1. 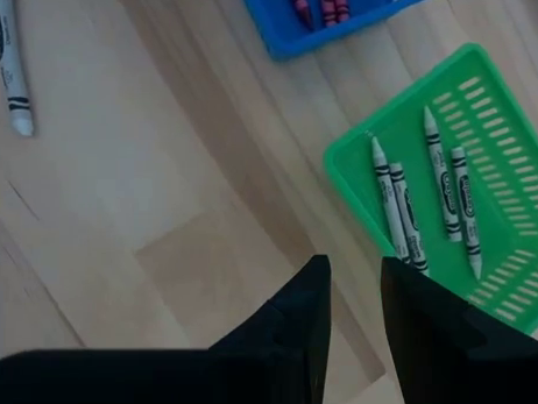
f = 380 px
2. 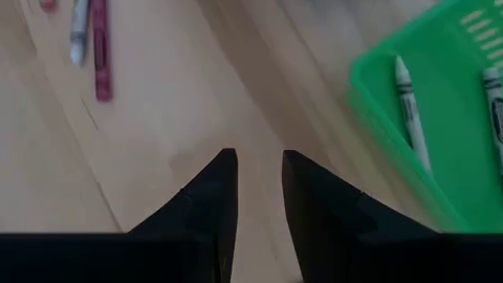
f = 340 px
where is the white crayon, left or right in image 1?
Left.
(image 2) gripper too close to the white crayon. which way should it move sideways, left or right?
Left.
